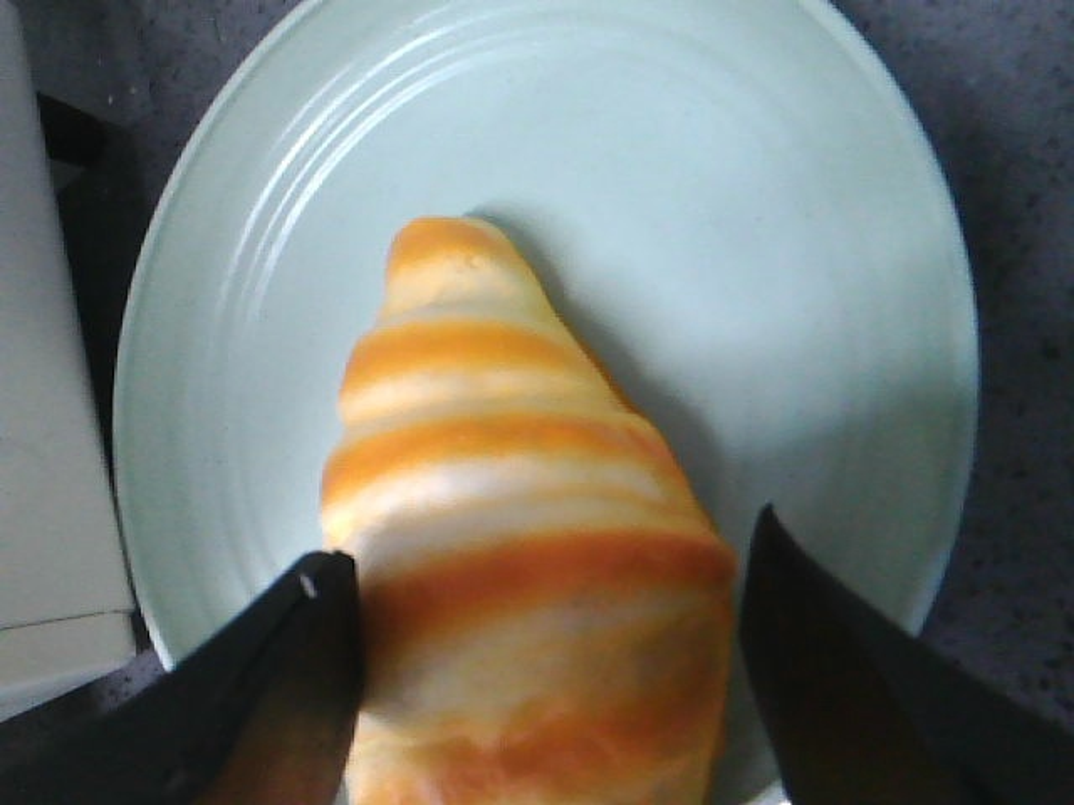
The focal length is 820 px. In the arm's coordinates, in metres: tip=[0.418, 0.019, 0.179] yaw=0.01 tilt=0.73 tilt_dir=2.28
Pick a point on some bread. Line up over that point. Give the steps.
Bread: at (546, 571)
Where the gripper would land: (553, 609)
Gap right in the image ≈ 0.001 m
Gap up in the image ≈ 0.005 m
Image right, in the arm's axes = (cos(yaw), sin(yaw)) = (cos(0.01), sin(0.01)) = (1.000, 0.010)
Image up, in the arm's axes = (-sin(yaw), cos(yaw)) = (-0.010, 1.000)
Move = gap right * image right + gap up * image up = 0.001 * (1.000, 0.010) + 0.005 * (-0.010, 1.000) = (0.001, 0.005) m
Goal = tip + move = (0.418, 0.019) + (0.001, 0.005) = (0.419, 0.024) m
Length of the move = sqrt(0.001^2 + 0.005^2) = 0.005 m
Lined up already (within 0.02 m)? 0.005 < 0.02, so yes
